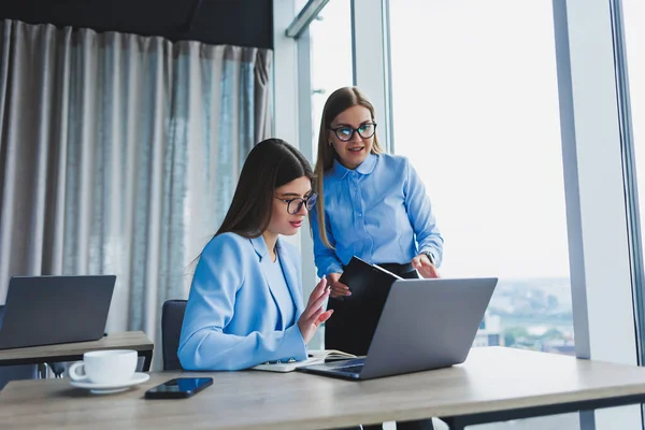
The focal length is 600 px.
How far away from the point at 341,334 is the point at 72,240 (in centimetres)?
250

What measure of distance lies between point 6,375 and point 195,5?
8.05 feet

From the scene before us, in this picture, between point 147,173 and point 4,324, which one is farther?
point 147,173

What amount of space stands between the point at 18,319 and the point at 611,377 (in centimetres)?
187

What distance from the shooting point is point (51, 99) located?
3.82 metres

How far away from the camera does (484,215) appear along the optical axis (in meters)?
2.10

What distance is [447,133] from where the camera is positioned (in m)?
2.35

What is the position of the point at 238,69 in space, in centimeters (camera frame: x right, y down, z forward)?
(-59, -103, 423)

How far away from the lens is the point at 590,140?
1.55 meters

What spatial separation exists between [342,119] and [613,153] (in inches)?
31.6

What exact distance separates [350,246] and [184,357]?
2.77 ft

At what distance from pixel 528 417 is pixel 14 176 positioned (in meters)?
3.53

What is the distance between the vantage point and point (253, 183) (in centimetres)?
152

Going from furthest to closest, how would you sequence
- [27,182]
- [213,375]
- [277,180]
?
[27,182] → [277,180] → [213,375]

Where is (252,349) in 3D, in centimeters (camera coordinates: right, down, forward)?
(-15, 29, 129)

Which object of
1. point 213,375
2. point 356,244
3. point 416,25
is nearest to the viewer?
point 213,375

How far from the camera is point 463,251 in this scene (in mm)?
2250

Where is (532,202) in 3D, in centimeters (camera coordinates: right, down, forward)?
(64, -4, 184)

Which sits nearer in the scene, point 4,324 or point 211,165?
point 4,324

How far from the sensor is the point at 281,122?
424cm

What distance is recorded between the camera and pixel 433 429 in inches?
49.9

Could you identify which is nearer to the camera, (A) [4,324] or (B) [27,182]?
(A) [4,324]

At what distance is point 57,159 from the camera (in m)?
3.74
